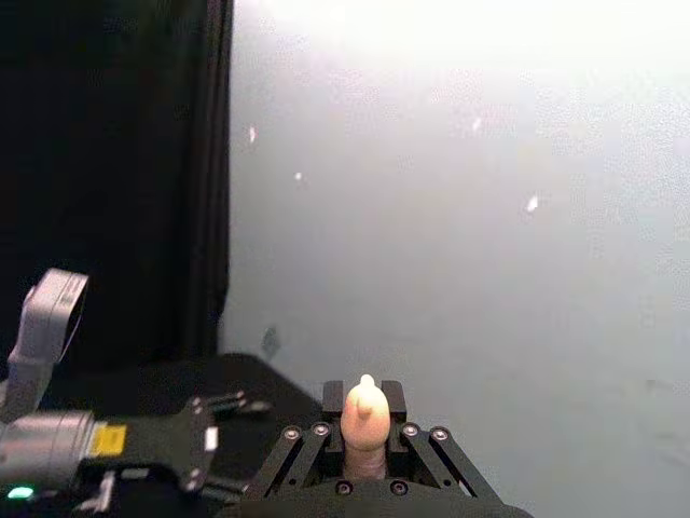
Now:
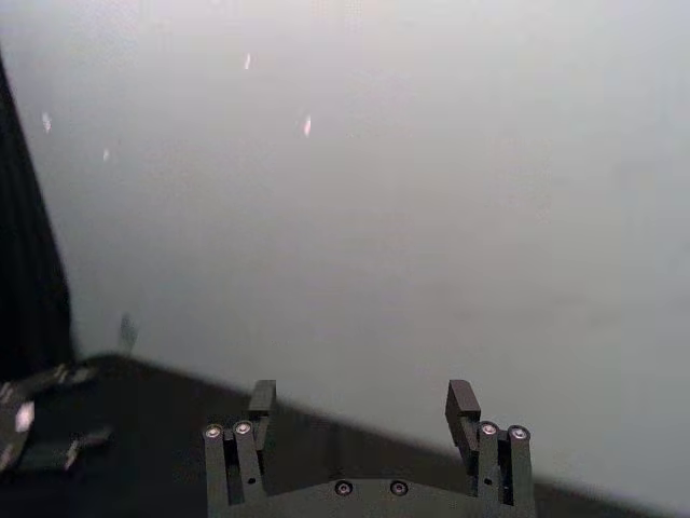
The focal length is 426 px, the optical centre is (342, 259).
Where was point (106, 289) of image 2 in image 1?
[262, 296]
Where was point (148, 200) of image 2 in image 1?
[328, 228]
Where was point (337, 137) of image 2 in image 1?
[568, 225]
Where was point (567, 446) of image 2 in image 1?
out of view
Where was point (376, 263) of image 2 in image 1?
[580, 374]
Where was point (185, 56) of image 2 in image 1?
[408, 104]
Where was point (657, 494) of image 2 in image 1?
out of view
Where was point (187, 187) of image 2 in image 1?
[372, 227]
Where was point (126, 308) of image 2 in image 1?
[277, 319]
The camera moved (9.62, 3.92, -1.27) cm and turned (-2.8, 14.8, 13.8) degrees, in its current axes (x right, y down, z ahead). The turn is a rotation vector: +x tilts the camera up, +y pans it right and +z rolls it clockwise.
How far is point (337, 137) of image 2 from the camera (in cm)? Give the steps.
In image 1: (568, 225)
Lens distortion: small
Corrected for the turn = (568, 225) rotated by (2.8, -14.8, -13.8) degrees = (428, 172)
Disparity in x = 428 - 337 = 91 px
Pixels from centre = 428 - 342 = 86 px
Depth = (focal length · move right - pixels from centre · move ahead) / disparity = (426 · 9.62 - 86 · (-1.27)) / 91 = (4098.12 - (-109.22)) / 91 = 4207.34 / 91 = 46.2 cm
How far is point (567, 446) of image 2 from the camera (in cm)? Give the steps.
In image 1: out of view, so can't triangulate
Depth by eye ≈ 39.0 cm
